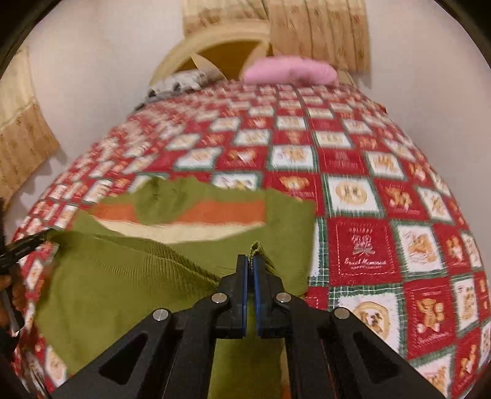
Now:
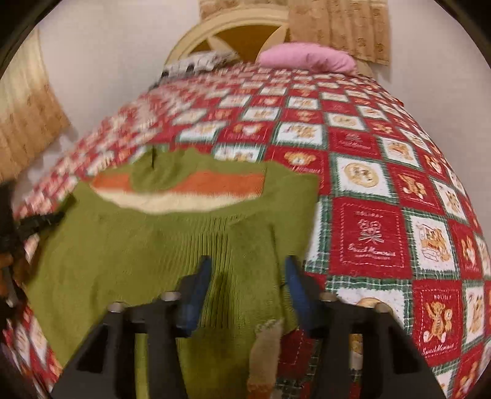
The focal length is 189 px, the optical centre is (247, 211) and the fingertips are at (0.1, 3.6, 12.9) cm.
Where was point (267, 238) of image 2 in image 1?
[276, 262]
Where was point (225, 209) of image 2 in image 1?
[234, 237]
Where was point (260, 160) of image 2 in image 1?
[259, 187]
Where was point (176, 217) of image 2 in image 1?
[188, 246]
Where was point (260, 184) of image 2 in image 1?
[262, 212]
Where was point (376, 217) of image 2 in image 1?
[366, 231]
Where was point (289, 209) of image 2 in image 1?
[291, 233]
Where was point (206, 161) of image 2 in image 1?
[209, 190]
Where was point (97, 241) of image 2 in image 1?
[110, 272]
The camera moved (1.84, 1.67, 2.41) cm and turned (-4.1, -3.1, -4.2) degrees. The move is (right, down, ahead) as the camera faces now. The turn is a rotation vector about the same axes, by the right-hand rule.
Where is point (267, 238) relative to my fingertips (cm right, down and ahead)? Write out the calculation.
Match in image 1: (276, 262)
Lens distortion: small
With the camera's turn undone = (276, 262) rotated by (4.1, 3.1, 4.2) degrees = (283, 250)
Disparity in x = 283 - 267 = 16 px
Pixels from centre = 283 - 247 = 36 px
Depth = (focal length * move right - pixels from centre * move ahead) / disparity = (189 * 1.84 - 36 * 2.41) / 16 = (347.76 - 86.76) / 16 = 261 / 16 = 16.3 cm
Right of the camera = (x - centre x) * depth / focal length = (267 - 247) * 16.3 / 189 = 1.7 cm
Down from the camera = (y - centre y) * depth / focal length = (238 - 211) * 16.3 / 189 = 2.3 cm
From the fingertips = (right, down, depth) - fingertips = (1.7, 2.3, 16.3) - (0.1, 3.6, 12.9) = (1.6, -1.3, 3.4) cm
Between the fingers? no
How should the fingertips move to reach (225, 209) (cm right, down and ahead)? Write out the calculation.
Match in image 1: (234, 237)
Lens distortion: small
With the camera's turn undone = (234, 237) rotated by (4.1, 3.1, 4.2) degrees = (243, 223)
Disparity in x = 243 - 225 = 18 px
Pixels from centre = 243 - 247 = -4 px
Depth = (focal length * move right - pixels from centre * move ahead) / disparity = (189 * 1.84 - (-4) * 2.41) / 18 = (347.76 - (-9.64)) / 18 = 357.4 / 18 = 19.9 cm
Right of the camera = (x - centre x) * depth / focal length = (225 - 247) * 19.9 / 189 = -2.3 cm
Down from the camera = (y - centre y) * depth / focal length = (209 - 211) * 19.9 / 189 = -0.2 cm
From the fingertips = (right, down, depth) - fingertips = (-2.3, -0.2, 19.9) - (0.1, 3.6, 12.9) = (-2.4, -3.8, 7.0) cm
Between the fingers? no
